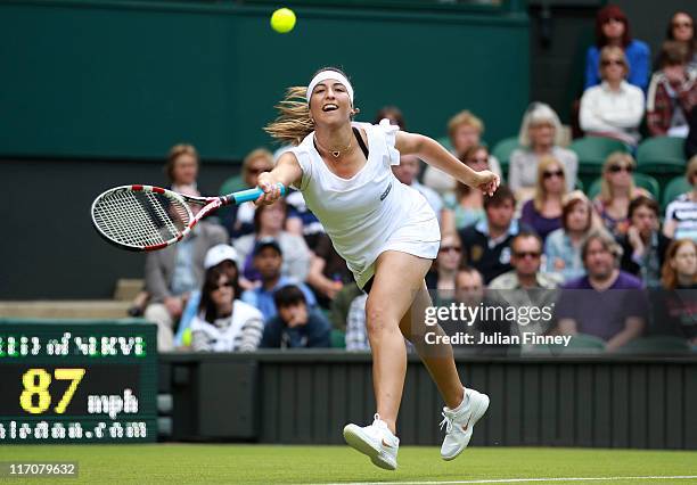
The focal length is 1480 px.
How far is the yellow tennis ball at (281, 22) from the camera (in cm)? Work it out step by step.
Endpoints: (269, 20), (296, 20)
True size ≈ 20.7 cm
Apparent size = 296 − 269 = 27 px
Distance from the camera = focal length × true size ÷ apparent size = 1480 × 20.7 ÷ 27 = 1134.7 cm
